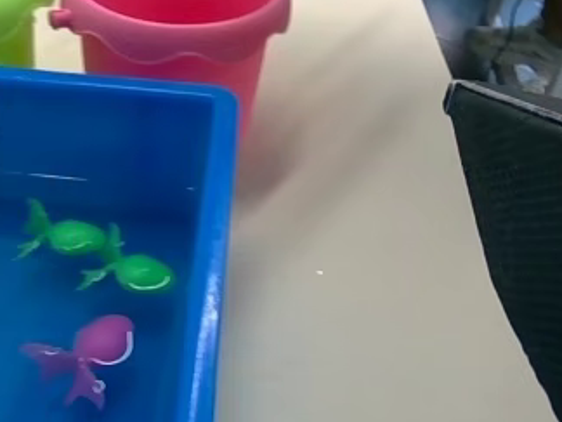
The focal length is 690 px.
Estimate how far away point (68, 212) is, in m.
0.313
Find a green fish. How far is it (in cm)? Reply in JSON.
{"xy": [70, 237], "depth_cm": 29.8}
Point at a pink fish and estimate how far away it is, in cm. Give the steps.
Location: (104, 341)
Edges: (75, 335), (101, 407)
Size in the image = sqrt((101 - 75)^2 + (407 - 335)^2) = 77 px
Real size: about 2.8 cm
Distance = focal length * real size / size in the image = 690 * 2.8 / 77 = 25.1 cm
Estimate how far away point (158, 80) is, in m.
0.292
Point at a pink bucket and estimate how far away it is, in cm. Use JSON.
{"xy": [162, 7], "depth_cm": 40.2}
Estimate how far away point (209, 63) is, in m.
0.314
